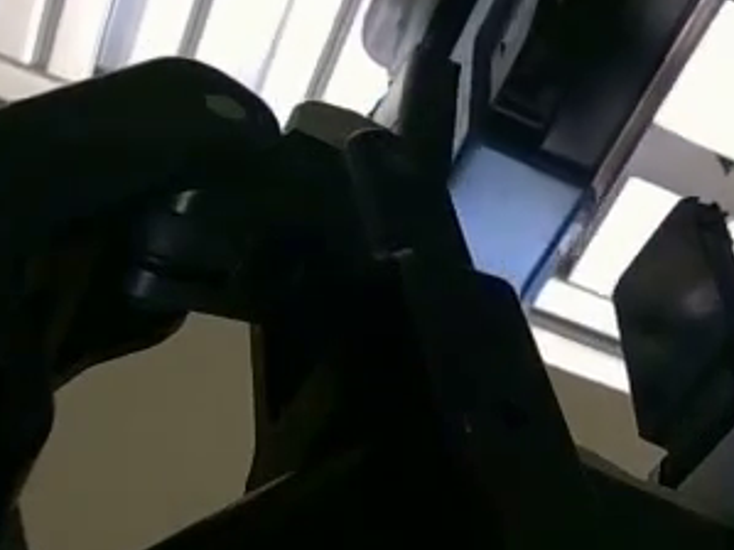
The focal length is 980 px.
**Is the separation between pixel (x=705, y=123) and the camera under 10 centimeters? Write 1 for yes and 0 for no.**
0

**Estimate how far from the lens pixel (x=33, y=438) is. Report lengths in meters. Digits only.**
0.072

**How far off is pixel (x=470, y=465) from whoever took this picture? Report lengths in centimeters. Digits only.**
7.6

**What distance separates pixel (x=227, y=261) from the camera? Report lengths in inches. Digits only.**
4.1

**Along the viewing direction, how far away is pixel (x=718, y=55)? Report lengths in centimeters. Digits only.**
26.0

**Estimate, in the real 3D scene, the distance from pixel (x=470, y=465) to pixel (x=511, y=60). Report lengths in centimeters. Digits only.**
7.3

